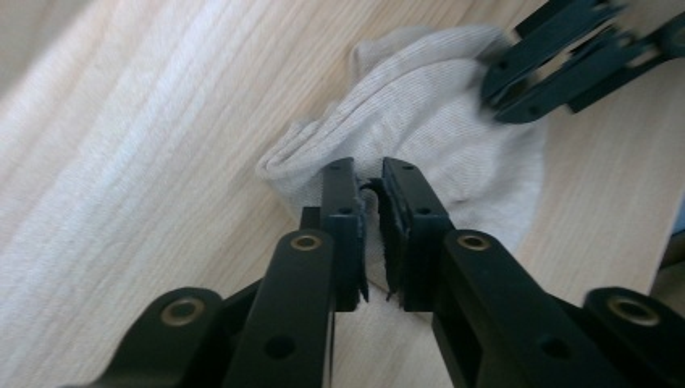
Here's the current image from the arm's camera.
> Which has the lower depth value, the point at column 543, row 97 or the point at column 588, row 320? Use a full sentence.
Between the point at column 543, row 97 and the point at column 588, row 320, the one that comes first in depth is the point at column 588, row 320.
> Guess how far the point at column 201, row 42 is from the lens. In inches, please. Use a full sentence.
From the lens, the point at column 201, row 42 is about 4.7 inches away.
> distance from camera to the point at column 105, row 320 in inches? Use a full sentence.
The point at column 105, row 320 is at a depth of 4.1 inches.
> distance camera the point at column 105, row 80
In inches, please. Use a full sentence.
The point at column 105, row 80 appears at a camera distance of 4.4 inches.
